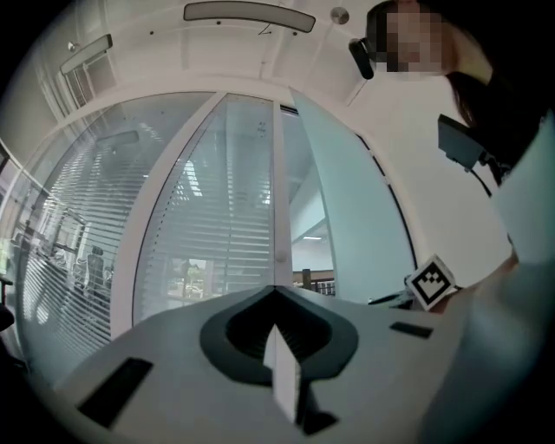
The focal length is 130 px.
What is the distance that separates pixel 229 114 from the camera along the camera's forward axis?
2.073ft

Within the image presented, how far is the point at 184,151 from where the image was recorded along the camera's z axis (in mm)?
435

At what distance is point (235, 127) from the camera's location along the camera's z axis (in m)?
0.588

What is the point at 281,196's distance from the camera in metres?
0.469

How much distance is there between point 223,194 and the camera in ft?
1.379

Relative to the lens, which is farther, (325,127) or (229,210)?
(325,127)

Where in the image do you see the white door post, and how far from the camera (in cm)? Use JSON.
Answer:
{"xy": [279, 199], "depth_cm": 46.0}

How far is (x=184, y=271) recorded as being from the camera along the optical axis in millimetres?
297

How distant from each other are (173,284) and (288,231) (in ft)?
1.208

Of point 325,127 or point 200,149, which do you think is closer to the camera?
point 200,149

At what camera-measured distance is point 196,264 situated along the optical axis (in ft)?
1.034

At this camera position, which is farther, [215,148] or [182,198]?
[215,148]

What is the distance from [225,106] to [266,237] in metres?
0.911

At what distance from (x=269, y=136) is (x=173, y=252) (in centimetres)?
66.5

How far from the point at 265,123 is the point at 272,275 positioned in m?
0.799

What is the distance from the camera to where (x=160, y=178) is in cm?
35.7

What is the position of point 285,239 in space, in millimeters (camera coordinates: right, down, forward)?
(28, 58, 402)

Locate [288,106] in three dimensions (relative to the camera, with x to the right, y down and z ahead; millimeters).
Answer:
(98, -968, 888)
